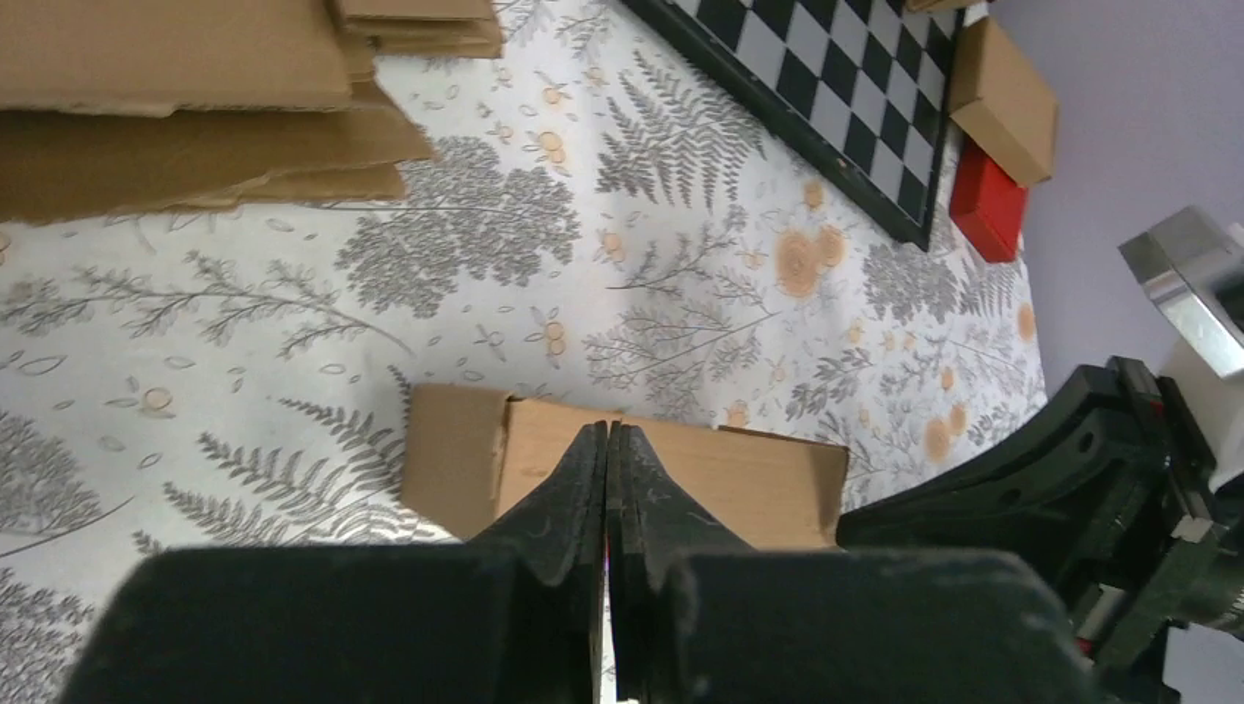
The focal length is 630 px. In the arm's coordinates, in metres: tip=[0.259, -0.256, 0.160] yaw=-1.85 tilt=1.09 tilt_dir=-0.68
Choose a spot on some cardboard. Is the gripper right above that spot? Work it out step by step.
Cardboard: pixel (101, 57)
Going straight down, the gripper lands at: (477, 429)
Offset right in the image ~ -0.107 m
Offset up in the image ~ 0.111 m
Image right, in the arm's axes = (cos(yaw), sin(yaw)) = (cos(-1.85), sin(-1.85)) = (-0.276, -0.961)
Image up, in the arm's axes = (-sin(yaw), cos(yaw)) = (0.961, -0.276)
Move = offset right * image right + offset up * image up = -0.107 * (-0.276, -0.961) + 0.111 * (0.961, -0.276) = (0.136, 0.072) m
New position = tip + move = (0.259, -0.256) + (0.136, 0.072) = (0.395, -0.184) m
Length of the move = sqrt(0.136**2 + 0.072**2) = 0.154 m
Lined up (within 0.02 m)? 0.154 >= 0.02, so no
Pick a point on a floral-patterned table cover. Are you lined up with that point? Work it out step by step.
Floral-patterned table cover: pixel (619, 263)
Going straight down, the gripper lands at: (477, 429)
Offset right in the image ~ 0.110 m
Offset up in the image ~ 0.086 m
Image right, in the arm's axes = (cos(yaw), sin(yaw)) = (cos(-1.85), sin(-1.85)) = (-0.276, -0.961)
Image up, in the arm's axes = (-sin(yaw), cos(yaw)) = (0.961, -0.276)
Move = offset right * image right + offset up * image up = 0.110 * (-0.276, -0.961) + 0.086 * (0.961, -0.276) = (0.052, -0.129) m
New position = tip + move = (0.259, -0.256) + (0.052, -0.129) = (0.311, -0.385) m
Length of the move = sqrt(0.052**2 + (-0.129)**2) = 0.139 m
Lined up (within 0.02 m)? 0.139 >= 0.02, so no
